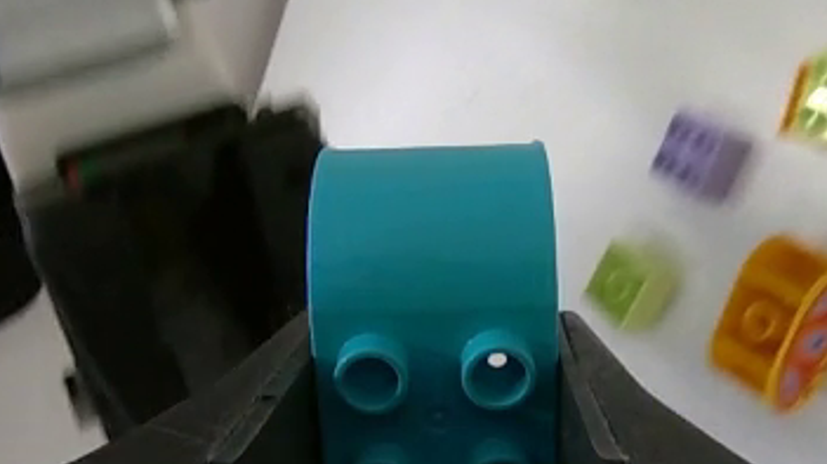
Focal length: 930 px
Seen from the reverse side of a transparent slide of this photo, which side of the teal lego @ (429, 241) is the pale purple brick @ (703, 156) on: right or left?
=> left
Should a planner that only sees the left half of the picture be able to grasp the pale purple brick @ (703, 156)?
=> no
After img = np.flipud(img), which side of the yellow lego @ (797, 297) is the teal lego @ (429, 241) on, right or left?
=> left
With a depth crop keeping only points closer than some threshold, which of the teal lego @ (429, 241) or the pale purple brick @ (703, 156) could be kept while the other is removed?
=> the teal lego
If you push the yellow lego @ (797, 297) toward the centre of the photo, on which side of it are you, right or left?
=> right
